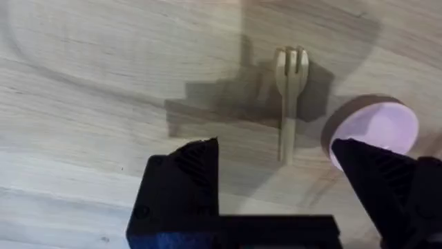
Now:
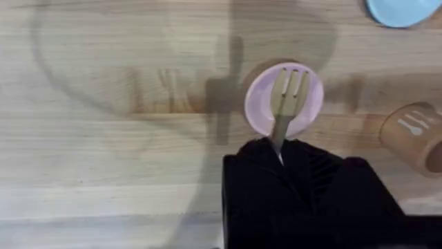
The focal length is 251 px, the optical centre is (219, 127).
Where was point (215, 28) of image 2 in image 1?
[340, 45]
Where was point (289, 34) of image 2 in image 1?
[410, 73]
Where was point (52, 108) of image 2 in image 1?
[121, 83]
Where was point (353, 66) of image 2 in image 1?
out of view
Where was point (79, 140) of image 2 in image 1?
[138, 126]
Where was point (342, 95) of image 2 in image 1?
[425, 145]
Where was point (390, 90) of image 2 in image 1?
out of view
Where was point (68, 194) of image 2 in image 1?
[101, 178]
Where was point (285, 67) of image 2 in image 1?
[393, 107]
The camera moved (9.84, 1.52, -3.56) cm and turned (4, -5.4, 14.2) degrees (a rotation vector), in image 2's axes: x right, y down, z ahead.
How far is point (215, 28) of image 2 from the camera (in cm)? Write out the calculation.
Same point in image 1: (340, 45)
Lens distortion: small
Without the rotation = (340, 45) rotated by (-4, 5.4, -14.2) degrees = (344, 30)
Disparity in x = 344 - 215 = 129 px
Pixels from centre = 344 - 219 = 125 px
Depth = (focal length * move right - pixels from centre * move ahead) / disparity = (251 * 9.84 - 125 * (-3.56)) / 129 = (2469.84 - (-445)) / 129 = 2914.84 / 129 = 22.6 cm
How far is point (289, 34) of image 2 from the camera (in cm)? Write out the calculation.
Same point in image 1: (410, 73)
Lens distortion: small
Without the rotation = (410, 73) rotated by (-4, 5.4, -14.2) degrees = (427, 37)
Disparity in x = 427 - 289 = 138 px
Pixels from centre = 427 - 219 = 208 px
Depth = (focal length * move right - pixels from centre * move ahead) / disparity = (251 * 9.84 - 208 * (-3.56)) / 138 = (2469.84 - (-740.48)) / 138 = 3210.32 / 138 = 23.3 cm
